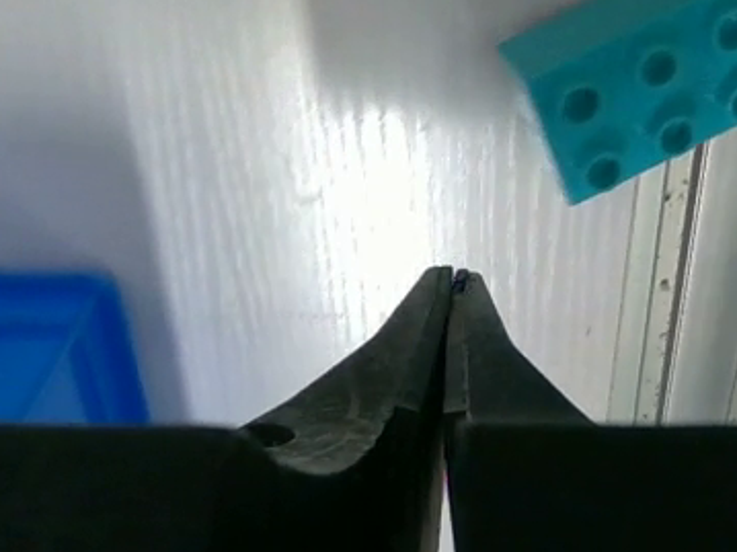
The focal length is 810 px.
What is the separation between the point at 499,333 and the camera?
111 mm

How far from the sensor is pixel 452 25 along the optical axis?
0.163 metres

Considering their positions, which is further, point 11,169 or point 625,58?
point 11,169

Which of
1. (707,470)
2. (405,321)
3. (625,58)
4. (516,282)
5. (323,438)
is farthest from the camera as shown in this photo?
(516,282)

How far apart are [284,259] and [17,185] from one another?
61mm

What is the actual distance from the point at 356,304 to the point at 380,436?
0.129 m

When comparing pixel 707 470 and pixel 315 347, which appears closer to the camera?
pixel 707 470

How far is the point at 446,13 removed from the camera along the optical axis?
161 mm

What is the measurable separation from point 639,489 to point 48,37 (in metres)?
0.168

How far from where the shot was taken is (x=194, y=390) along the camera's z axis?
0.741 feet

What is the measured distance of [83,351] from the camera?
0.193 meters

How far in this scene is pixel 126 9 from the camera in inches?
6.54

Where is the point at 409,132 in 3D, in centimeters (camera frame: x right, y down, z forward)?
(0.9, -3.2, 17.8)

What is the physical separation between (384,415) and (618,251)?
0.410 ft

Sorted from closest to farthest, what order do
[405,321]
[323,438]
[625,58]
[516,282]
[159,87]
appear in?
[323,438] < [405,321] < [625,58] < [159,87] < [516,282]

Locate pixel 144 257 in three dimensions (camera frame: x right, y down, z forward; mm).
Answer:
(-53, -5, 202)

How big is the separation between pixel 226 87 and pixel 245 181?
2.3 centimetres

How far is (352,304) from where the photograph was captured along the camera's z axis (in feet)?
0.677

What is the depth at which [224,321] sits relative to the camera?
0.212 meters

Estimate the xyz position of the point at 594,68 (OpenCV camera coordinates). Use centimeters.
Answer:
(4.1, -3.8, 14.2)

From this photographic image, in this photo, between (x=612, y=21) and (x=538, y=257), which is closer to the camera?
(x=612, y=21)

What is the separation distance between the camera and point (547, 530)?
3.2 cm
